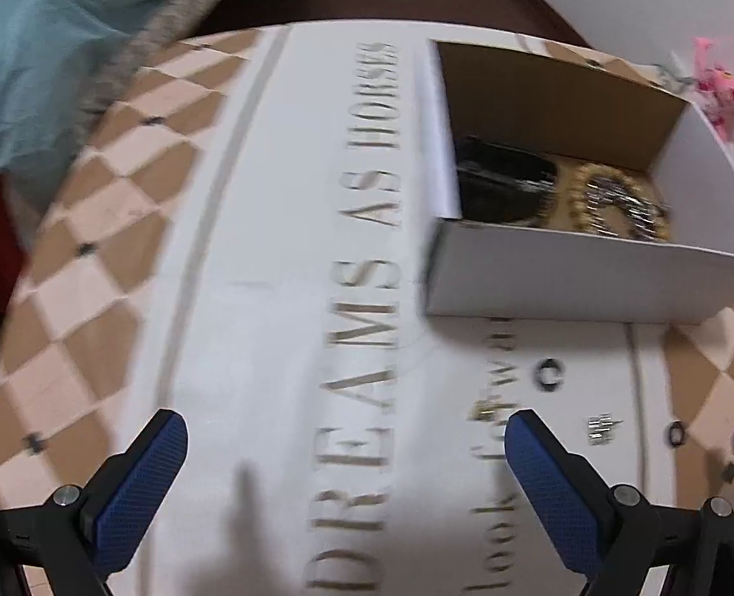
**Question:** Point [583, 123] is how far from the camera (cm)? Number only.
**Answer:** 19.2

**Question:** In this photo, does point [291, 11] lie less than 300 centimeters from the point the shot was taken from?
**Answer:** Yes.

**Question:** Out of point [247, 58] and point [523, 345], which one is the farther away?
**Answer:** point [247, 58]

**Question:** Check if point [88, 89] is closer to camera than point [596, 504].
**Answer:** No.

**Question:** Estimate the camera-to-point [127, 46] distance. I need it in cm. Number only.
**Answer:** 32.2

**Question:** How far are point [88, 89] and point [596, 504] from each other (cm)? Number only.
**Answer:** 46.8

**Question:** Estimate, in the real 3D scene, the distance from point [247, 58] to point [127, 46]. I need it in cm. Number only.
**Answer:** 20.4

